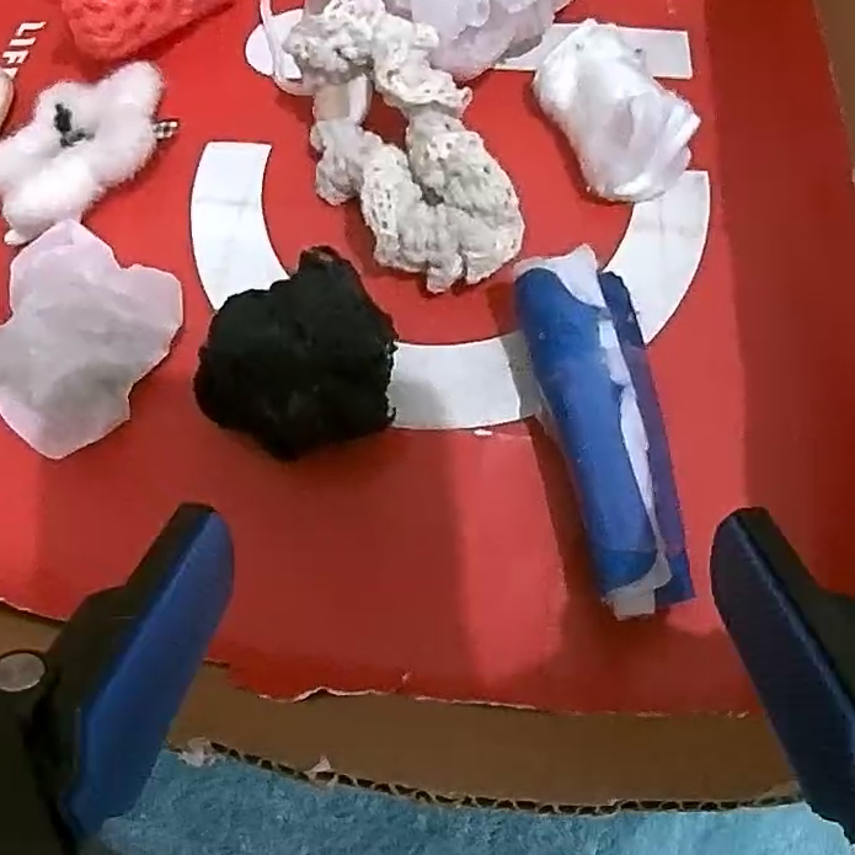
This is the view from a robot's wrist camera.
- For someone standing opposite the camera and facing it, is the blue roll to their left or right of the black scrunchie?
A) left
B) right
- A
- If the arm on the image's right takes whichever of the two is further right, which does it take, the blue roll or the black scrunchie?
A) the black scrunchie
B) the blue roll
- B
